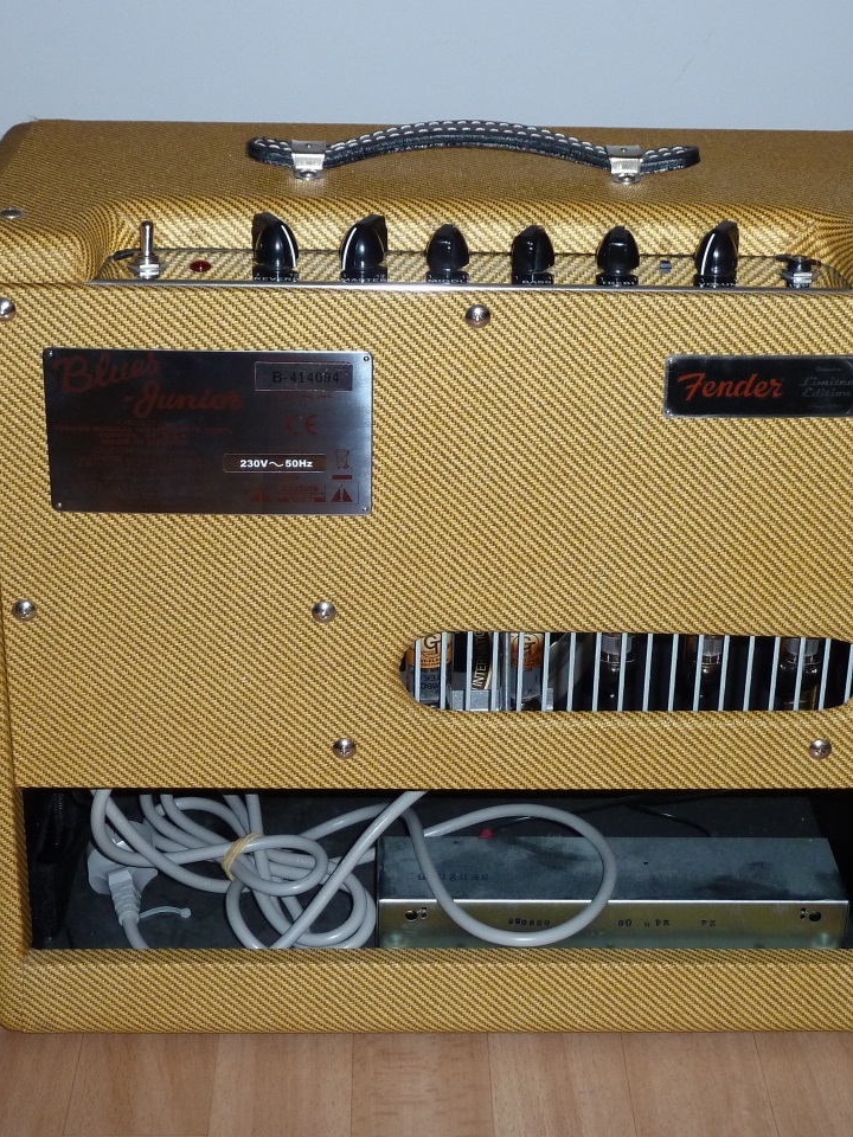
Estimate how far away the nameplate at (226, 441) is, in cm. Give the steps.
Edge pixels: (46, 430), (371, 432)
Real span ≈ 13.9 cm
Span in pixels = √((371 - 46)² + (432 - 430)²) = 325 px
Focal length ≈ 2100 px
Depth = focal length · real span / span in pixels = 2100 · 13.9 / 325 = 89.8 cm
